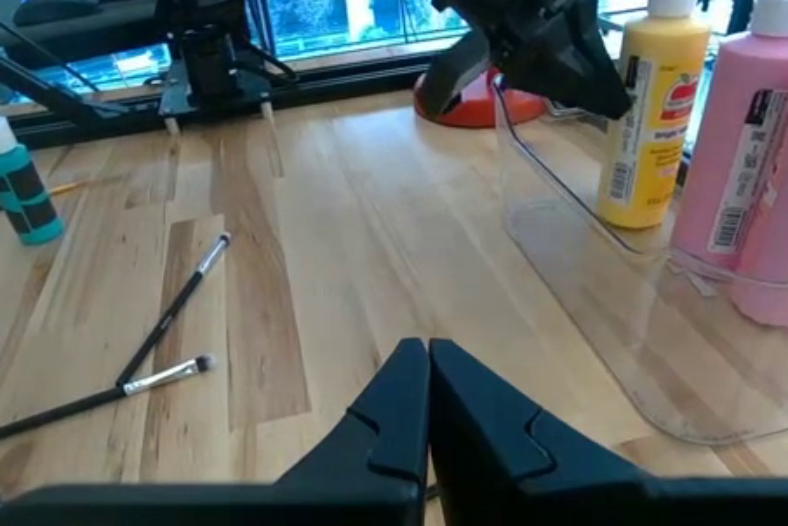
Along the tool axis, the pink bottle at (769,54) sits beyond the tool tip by 0.202 m.
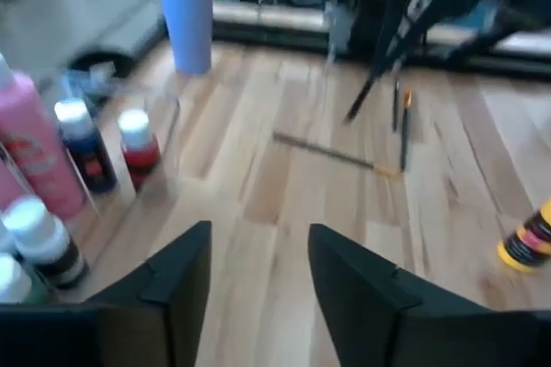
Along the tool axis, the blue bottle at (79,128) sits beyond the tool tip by 0.201 m.
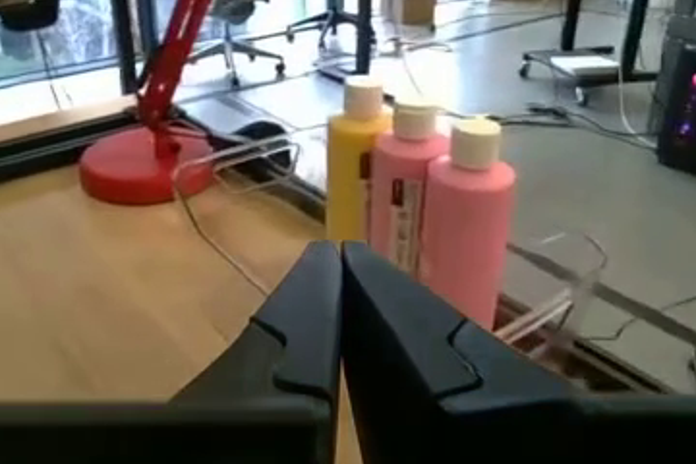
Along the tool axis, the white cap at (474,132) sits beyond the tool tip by 0.232 m.
